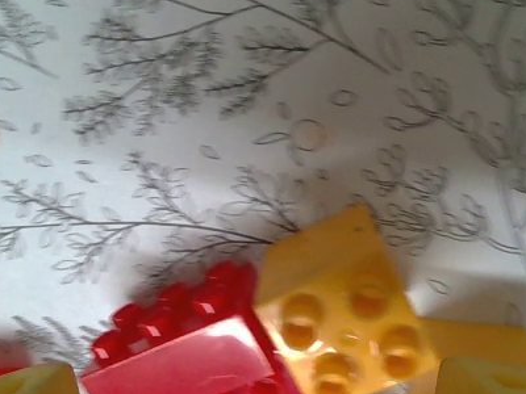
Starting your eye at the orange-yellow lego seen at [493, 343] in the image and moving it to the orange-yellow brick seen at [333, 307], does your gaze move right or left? left
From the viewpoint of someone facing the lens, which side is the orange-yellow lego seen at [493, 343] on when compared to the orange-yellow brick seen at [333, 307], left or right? left
